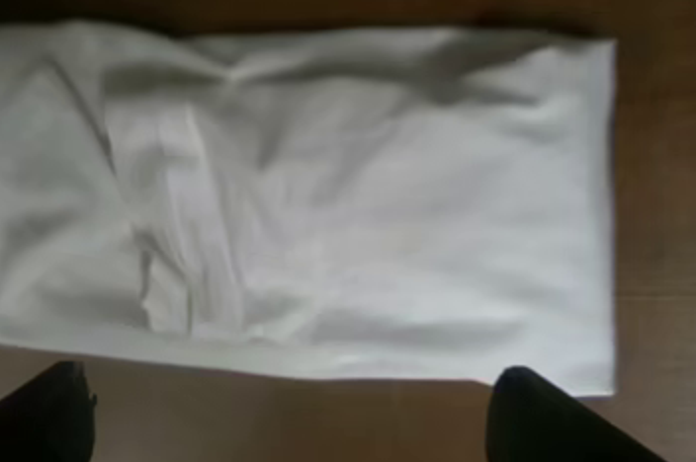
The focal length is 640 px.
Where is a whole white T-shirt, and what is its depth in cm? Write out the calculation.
Location: (226, 212)
Edge pixels: (194, 363), (210, 36)
Apparent span = √((210 − 194)² + (363 − 36)²) = 327 px
True span ≈ 17.3 cm
Depth = focal length × true span ÷ apparent span = 640 × 17.3 ÷ 327 = 33.9 cm
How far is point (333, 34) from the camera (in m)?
0.308
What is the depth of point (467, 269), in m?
0.295
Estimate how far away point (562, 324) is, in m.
0.283
